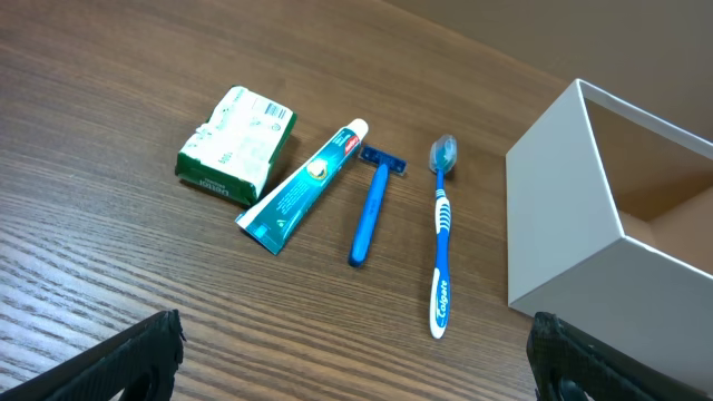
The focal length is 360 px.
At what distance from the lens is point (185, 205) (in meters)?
0.24

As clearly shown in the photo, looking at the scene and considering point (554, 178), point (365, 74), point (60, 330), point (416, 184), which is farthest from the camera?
point (365, 74)

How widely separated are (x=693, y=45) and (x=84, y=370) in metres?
0.75

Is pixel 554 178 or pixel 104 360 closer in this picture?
pixel 104 360

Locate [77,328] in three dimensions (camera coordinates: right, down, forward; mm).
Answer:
(-140, 63, 179)

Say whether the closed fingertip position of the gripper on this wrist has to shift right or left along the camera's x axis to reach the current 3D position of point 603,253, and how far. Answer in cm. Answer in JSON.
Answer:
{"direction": "right", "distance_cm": 14.2}

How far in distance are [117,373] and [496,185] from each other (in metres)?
0.34

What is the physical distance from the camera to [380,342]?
0.737 feet

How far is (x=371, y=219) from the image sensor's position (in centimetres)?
26.3

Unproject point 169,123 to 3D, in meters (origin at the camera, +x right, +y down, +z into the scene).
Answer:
(-0.143, -0.060, 0.274)

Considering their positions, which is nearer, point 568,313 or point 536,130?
point 568,313

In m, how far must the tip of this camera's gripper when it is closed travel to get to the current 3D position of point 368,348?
0.14

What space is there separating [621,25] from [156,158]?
0.62 meters

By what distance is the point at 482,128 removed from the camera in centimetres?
41.3

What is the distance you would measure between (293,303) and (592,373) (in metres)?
0.18

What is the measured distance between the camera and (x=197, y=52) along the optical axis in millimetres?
335

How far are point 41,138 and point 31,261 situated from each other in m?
0.09

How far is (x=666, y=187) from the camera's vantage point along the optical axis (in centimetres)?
36.4

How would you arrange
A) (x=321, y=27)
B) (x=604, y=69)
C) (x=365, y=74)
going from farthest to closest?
(x=604, y=69) → (x=321, y=27) → (x=365, y=74)

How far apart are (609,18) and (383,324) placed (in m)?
0.56

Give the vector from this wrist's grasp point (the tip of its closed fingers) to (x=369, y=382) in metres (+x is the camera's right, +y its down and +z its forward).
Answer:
(0.008, 0.071, 0.113)

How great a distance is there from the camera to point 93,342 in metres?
0.18

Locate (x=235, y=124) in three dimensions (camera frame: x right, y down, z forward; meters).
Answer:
(-0.087, -0.055, 0.258)

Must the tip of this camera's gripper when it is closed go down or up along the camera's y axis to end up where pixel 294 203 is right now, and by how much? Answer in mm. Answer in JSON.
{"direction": "up", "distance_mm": 33}

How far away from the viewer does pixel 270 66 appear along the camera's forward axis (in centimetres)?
35.7

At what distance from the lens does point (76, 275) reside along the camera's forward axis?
0.632ft

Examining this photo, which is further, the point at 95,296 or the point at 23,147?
the point at 23,147
